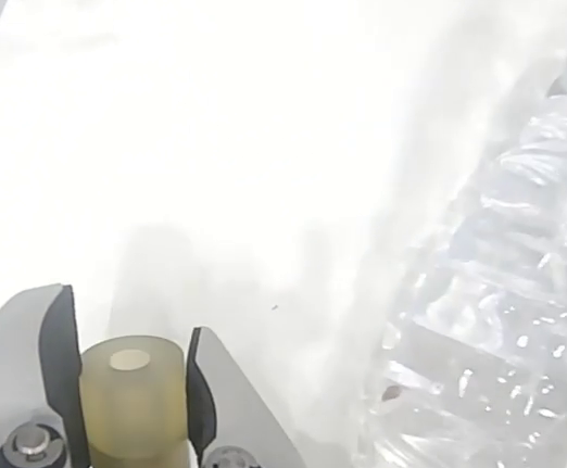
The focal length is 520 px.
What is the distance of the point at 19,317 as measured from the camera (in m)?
0.097

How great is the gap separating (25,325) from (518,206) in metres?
0.107

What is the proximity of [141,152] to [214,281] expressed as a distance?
41 mm

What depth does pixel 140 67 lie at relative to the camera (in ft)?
0.476

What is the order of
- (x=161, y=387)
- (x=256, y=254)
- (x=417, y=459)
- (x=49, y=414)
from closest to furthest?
(x=49, y=414) < (x=161, y=387) < (x=417, y=459) < (x=256, y=254)

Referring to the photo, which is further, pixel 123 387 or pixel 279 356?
pixel 279 356

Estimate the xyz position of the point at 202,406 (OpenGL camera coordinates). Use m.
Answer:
(-0.016, -0.035, -0.104)

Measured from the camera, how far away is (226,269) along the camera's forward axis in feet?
0.493

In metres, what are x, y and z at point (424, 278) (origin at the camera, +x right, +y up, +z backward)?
(0.034, -0.011, -0.139)

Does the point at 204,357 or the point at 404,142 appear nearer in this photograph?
the point at 204,357

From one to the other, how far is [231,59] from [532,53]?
0.078 meters

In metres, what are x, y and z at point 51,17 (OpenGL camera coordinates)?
(-0.061, 0.059, -0.141)

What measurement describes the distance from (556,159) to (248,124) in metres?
0.071

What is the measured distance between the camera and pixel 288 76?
0.152m

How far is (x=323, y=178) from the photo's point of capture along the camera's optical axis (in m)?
0.154

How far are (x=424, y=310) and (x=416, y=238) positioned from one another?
2.8cm

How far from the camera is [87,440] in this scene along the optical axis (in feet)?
0.327

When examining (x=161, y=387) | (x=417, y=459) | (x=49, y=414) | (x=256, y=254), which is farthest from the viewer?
(x=256, y=254)

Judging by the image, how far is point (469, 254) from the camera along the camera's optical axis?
131 millimetres

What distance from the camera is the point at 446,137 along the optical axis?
0.159 metres

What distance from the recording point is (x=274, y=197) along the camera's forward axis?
15.2 centimetres

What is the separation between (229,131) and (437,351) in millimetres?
77

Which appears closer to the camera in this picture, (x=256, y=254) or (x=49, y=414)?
(x=49, y=414)
